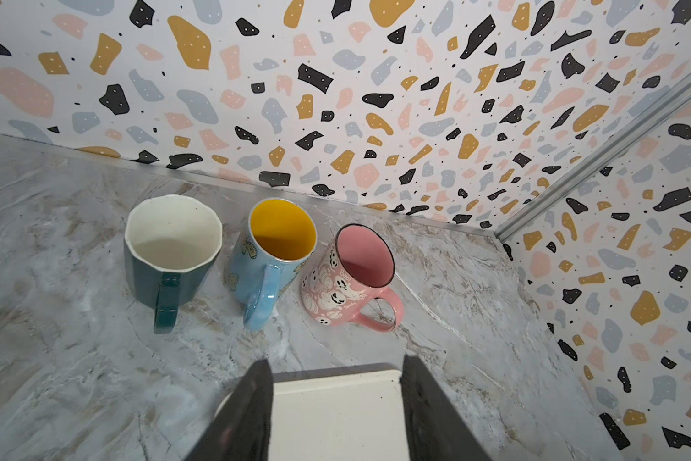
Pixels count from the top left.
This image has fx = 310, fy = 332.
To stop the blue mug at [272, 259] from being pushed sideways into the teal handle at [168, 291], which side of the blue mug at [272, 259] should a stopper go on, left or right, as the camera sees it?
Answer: Left.
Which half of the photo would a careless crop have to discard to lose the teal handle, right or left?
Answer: Left.
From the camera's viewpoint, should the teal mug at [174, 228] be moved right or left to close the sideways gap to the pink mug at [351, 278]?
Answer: Right.
